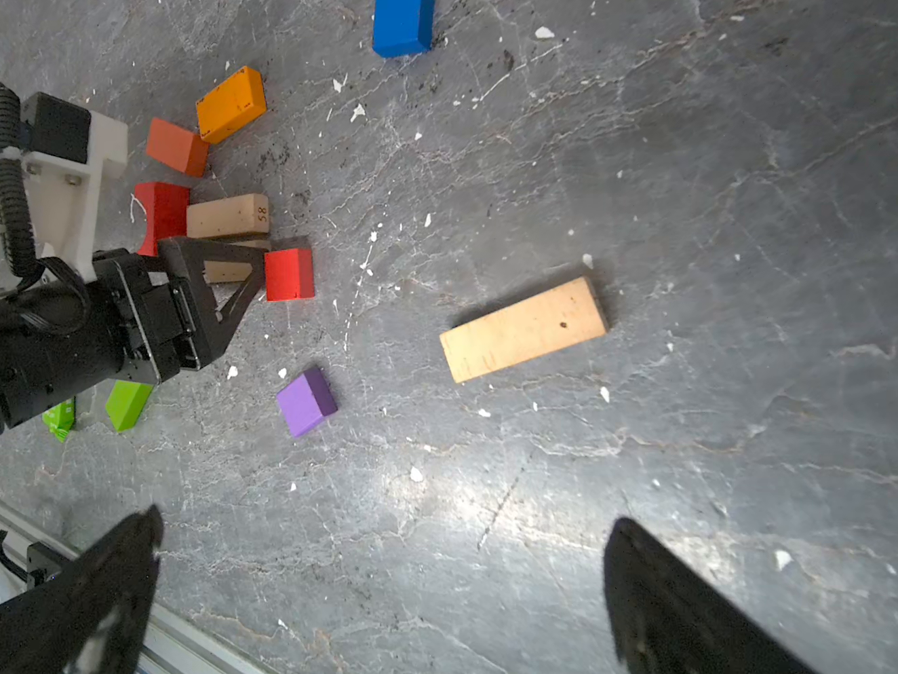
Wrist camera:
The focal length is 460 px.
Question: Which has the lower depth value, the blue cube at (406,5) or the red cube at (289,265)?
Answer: blue cube

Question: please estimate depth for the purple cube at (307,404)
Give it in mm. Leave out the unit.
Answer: 282

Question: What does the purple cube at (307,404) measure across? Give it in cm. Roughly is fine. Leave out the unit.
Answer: 3

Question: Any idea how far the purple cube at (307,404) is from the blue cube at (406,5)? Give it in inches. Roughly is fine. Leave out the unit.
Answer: 9

